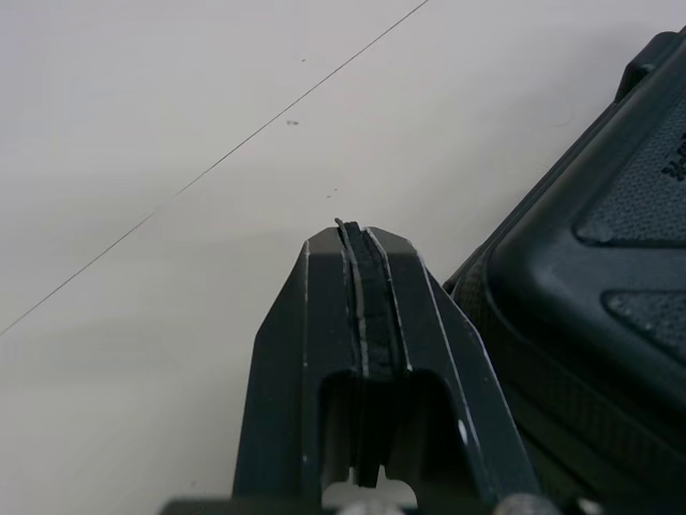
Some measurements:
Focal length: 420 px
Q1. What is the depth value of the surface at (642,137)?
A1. It's about 96 mm away.

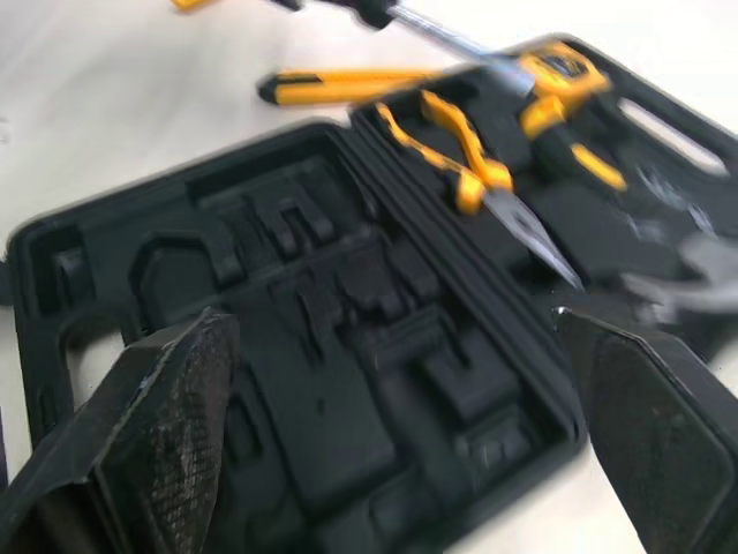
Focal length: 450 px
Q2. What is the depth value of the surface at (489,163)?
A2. It's about 253 mm away.

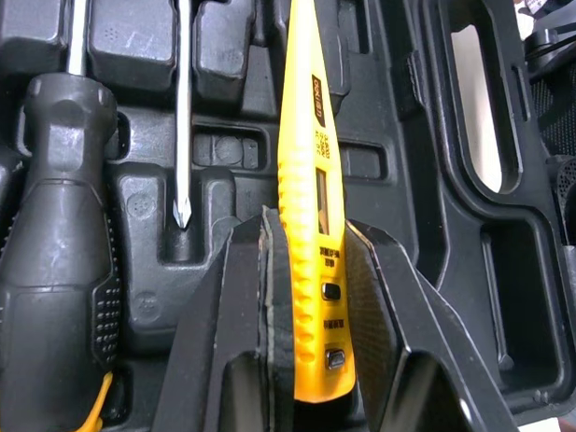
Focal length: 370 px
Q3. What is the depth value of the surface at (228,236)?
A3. It's about 88 mm away.

